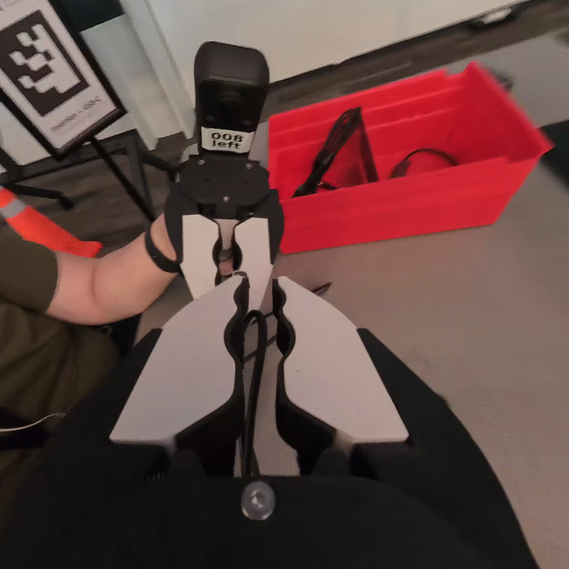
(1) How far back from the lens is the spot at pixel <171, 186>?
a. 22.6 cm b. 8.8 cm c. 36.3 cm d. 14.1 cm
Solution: a.
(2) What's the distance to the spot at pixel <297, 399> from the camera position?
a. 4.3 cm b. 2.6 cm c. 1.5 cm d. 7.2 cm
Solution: d.
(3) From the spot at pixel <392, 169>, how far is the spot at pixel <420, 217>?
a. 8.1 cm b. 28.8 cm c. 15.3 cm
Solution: c.
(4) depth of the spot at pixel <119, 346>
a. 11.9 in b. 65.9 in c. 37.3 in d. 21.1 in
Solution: d.
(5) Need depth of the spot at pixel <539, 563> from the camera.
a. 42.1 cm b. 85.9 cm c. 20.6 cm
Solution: c.
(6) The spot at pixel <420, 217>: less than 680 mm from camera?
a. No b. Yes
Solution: b.
